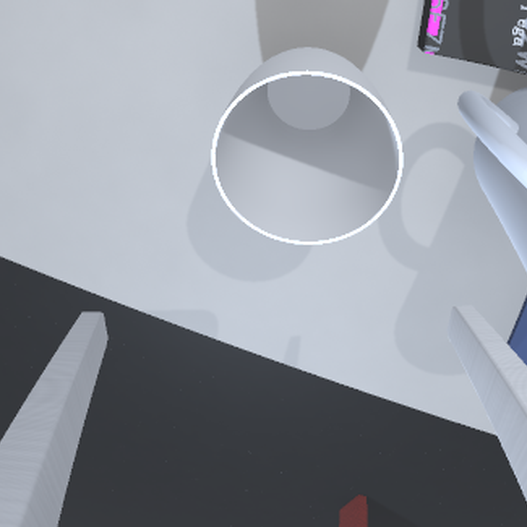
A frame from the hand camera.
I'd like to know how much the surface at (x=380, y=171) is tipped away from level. approx. 87°
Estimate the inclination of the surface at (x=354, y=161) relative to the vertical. approx. 8°
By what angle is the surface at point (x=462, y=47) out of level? approx. 0°
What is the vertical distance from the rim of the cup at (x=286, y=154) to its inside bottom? approx. 7.8 cm
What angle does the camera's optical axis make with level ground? approx. 54°
